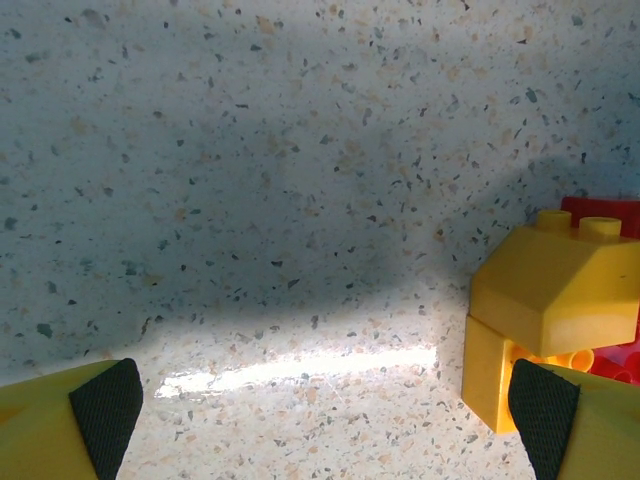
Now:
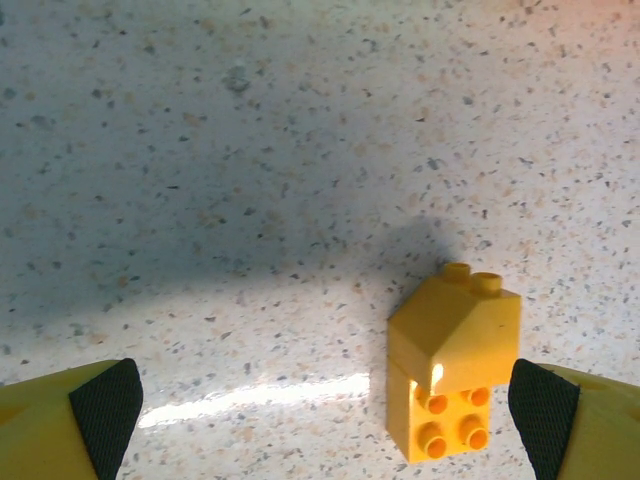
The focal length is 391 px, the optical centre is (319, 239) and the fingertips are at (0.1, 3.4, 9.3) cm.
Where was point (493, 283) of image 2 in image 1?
[609, 227]
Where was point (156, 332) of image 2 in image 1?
[216, 275]
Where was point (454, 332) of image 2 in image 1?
[569, 283]
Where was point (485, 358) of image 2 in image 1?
[606, 313]
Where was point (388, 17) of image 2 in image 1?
out of view
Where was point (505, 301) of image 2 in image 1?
[626, 248]
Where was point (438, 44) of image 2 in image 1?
out of view
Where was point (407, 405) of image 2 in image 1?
[496, 369]
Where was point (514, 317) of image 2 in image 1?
[636, 266]
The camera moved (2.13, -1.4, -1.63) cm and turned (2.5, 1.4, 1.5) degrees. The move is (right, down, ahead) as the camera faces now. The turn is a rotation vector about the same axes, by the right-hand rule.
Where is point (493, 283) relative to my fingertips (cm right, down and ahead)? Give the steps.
In image 1: (609, 227)
Lens distortion: small
Without the rotation = (609, 227) rotated by (-2.5, -1.4, -1.5) degrees = (594, 237)
Shift in x = 594 - 493 = 101 px
Pixels from centre = 594 - 319 = 275 px
Depth = (focal length × move right - pixels from centre × move ahead) / shift = (391 × 2.13 - 275 × (-1.63)) / 101 = (832.83 - (-448.25)) / 101 = 1281.08 / 101 = 12.7 cm
Right of the camera = (x - centre x) × depth / focal length = (493 - 319) × 12.7 / 391 = 5.7 cm
Down from the camera = (y - centre y) × depth / focal length = (283 - 239) × 12.7 / 391 = 1.4 cm
Offset = (right, down, depth) - fingertips = (5.7, 1.4, 12.7) - (0.1, 3.4, 9.3) = (5.6, -2.0, 3.4) cm
Is that point where the fingertips would close? no
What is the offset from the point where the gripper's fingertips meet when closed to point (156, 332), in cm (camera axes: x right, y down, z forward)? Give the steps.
In image 1: (216, 275)
Lens distortion: small
Without the rotation = (216, 275) rotated by (-2.5, -1.4, -1.5) degrees = (206, 295)
Shift in x = 206 - 156 = 50 px
Pixels from centre = 206 - 319 = -113 px
Depth = (focal length × move right - pixels from centre × move ahead) / shift = (391 × 2.13 - (-113) × (-1.63)) / 50 = (832.83 - 184.19) / 50 = 648.64 / 50 = 13.0 cm
Right of the camera = (x - centre x) × depth / focal length = (156 - 319) × 13.0 / 391 = -5.4 cm
Down from the camera = (y - centre y) × depth / focal length = (332 - 239) × 13.0 / 391 = 3.1 cm
Offset = (right, down, depth) - fingertips = (-5.4, 3.1, 13.0) - (0.1, 3.4, 9.3) = (-5.5, -0.3, 3.7) cm
Is that point where the fingertips would close? no
